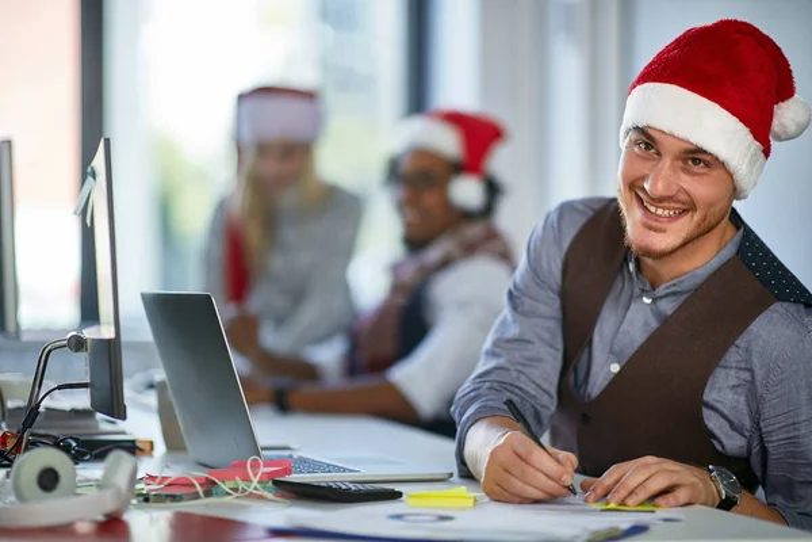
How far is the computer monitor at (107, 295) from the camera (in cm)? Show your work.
Opposite edges: (100, 139), (116, 419)
Actual size: about 31.4 cm
Size in the image = sqrt((116 - 100)^2 + (419 - 139)^2) = 280 px
Focal length: about 1850 px
Depth = focal length * actual size / size in the image = 1850 * 31.4 / 280 = 207.5 cm
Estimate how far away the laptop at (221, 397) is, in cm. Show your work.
Opposite edges: (142, 293), (398, 481)
Actual size: about 39.3 cm
Size in the image = sqrt((398 - 142)^2 + (481 - 293)^2) = 318 px
Depth = focal length * actual size / size in the image = 1850 * 39.3 / 318 = 228.6 cm
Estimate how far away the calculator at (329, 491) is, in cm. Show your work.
Opposite edges: (276, 487), (402, 492)
Actual size: about 14.0 cm
Size in the image = sqrt((402 - 276)^2 + (492 - 487)^2) = 126 px
Depth = focal length * actual size / size in the image = 1850 * 14.0 / 126 = 205.6 cm
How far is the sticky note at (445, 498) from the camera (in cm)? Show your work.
Opposite edges: (406, 497), (476, 497)
Actual size: about 7.8 cm
Size in the image = 476 - 406 = 70 px
Depth = focal length * actual size / size in the image = 1850 * 7.8 / 70 = 206.1 cm
